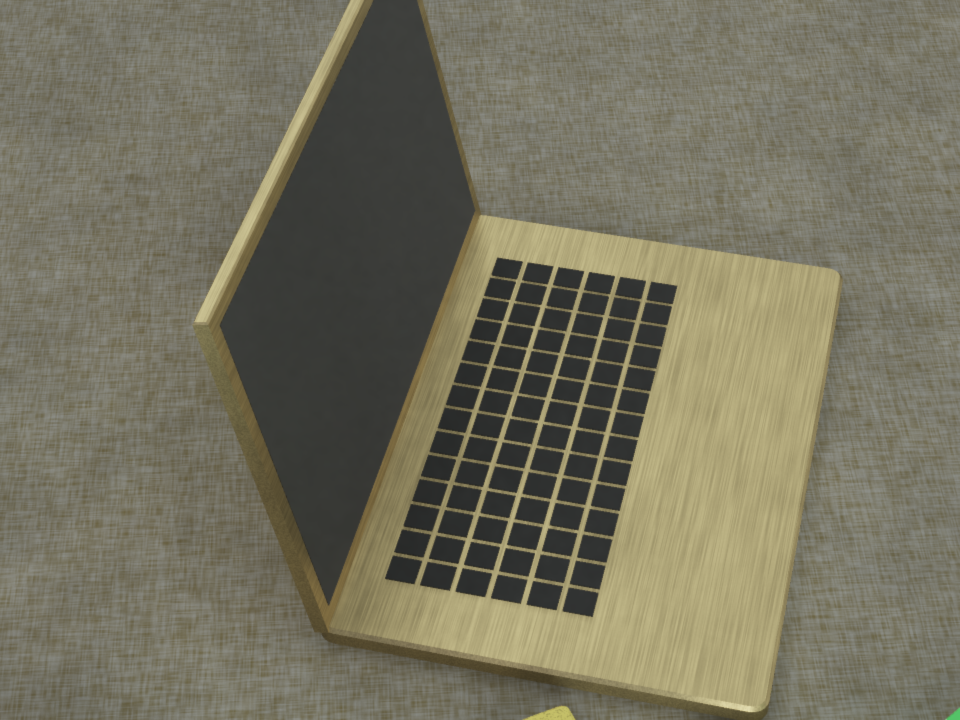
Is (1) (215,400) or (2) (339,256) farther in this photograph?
(1) (215,400)

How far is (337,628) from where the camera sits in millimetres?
1129

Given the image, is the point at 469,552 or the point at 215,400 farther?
the point at 215,400

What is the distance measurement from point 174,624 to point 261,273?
210 millimetres

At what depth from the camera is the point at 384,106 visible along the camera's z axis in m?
1.209

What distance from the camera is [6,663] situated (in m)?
1.127

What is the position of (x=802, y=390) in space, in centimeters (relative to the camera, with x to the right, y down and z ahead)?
(18.4, 1.7, 125.6)

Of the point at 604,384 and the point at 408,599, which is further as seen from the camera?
the point at 604,384

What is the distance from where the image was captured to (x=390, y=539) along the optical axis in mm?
1173

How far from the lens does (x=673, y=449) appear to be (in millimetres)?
1222

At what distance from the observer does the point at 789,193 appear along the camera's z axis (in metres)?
1.403

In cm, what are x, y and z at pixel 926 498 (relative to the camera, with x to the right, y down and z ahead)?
(24.6, 7.6, 121.2)

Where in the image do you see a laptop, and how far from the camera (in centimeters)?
(511, 406), 124.6 centimeters

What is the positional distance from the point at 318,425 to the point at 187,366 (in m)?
0.194

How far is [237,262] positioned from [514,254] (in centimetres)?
34.3

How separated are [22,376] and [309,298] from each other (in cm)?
25.3

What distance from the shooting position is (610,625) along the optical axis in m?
1.131

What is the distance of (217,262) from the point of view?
1353mm
